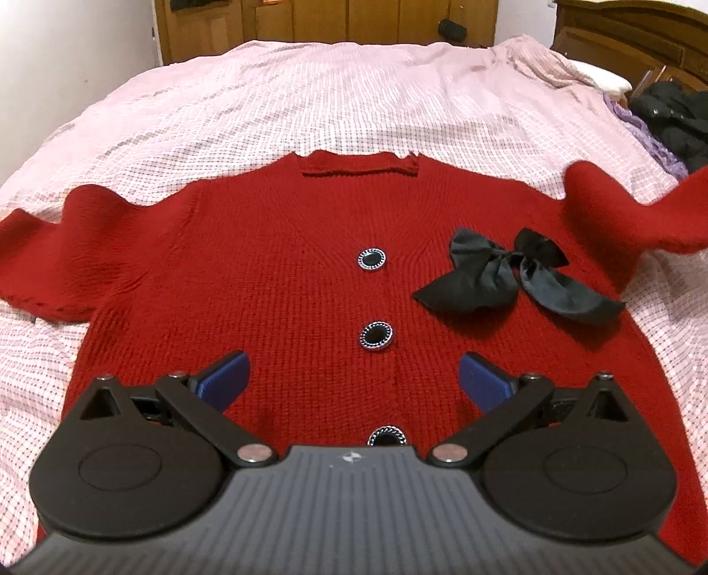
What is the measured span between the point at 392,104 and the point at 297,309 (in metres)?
0.421

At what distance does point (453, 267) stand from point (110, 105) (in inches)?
41.94

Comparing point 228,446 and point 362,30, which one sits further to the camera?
point 362,30

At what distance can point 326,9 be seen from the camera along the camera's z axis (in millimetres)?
2004

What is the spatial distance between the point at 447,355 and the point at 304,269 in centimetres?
12.6

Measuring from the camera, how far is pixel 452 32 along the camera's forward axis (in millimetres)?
2043

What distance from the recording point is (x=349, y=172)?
0.350m

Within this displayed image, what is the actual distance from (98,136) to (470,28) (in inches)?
109.67

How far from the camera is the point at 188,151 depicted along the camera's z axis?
0.383 m

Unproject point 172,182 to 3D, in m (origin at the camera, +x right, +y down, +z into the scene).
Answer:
(-0.223, -0.118, 0.351)

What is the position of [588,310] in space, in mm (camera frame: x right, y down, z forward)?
(181, 25, 211)

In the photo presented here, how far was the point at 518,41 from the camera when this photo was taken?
1.005 m

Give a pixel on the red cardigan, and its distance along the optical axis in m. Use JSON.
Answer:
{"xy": [283, 283], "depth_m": 0.246}

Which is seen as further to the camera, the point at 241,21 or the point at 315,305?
the point at 241,21

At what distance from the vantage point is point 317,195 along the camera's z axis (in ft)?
1.069

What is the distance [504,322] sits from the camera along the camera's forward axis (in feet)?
0.714

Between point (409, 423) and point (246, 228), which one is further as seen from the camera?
point (246, 228)

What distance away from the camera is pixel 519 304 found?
0.748ft
